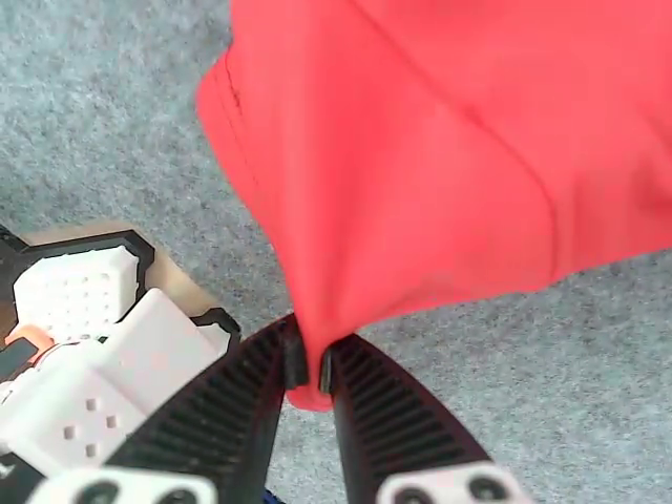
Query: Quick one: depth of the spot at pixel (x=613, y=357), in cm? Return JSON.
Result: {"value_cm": 20.9}
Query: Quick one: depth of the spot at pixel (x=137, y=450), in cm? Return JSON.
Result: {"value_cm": 8.1}
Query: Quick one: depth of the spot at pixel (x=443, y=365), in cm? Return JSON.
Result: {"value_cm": 22.4}
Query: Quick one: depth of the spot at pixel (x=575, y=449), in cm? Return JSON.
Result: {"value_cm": 24.5}
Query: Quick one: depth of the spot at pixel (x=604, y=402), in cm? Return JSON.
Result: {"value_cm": 22.4}
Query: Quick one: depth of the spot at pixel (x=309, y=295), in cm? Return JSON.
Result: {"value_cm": 12.7}
